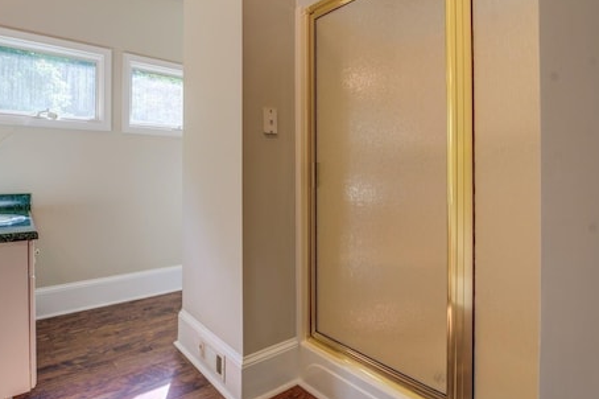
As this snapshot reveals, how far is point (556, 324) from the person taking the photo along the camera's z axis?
1.64ft

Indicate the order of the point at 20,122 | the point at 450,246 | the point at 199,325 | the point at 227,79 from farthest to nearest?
1. the point at 20,122
2. the point at 199,325
3. the point at 227,79
4. the point at 450,246

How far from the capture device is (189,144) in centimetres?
196

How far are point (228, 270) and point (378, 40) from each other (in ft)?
4.18

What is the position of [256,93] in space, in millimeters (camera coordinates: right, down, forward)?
(-206, -516, 1527)

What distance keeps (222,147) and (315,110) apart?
518 mm

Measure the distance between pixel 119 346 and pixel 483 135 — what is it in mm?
2299

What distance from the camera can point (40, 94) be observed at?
238 centimetres

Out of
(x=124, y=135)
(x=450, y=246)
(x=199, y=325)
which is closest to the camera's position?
(x=450, y=246)

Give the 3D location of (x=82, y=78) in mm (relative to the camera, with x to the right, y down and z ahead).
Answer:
(-1746, -980, 2540)

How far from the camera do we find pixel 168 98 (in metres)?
2.98

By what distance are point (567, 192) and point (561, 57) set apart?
0.20 meters

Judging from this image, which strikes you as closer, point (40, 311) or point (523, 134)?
point (523, 134)

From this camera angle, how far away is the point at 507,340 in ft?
3.53

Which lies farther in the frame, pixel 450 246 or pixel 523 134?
pixel 450 246

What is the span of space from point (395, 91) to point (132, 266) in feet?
8.43

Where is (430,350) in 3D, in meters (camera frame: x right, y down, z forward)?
(0.49, 0.55, 1.28)

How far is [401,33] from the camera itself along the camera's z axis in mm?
1282

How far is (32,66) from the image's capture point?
2.34 metres

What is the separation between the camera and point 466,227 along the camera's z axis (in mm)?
1138

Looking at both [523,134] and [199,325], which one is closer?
[523,134]

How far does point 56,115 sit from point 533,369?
3102 mm

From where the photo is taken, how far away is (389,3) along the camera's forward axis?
1311 mm
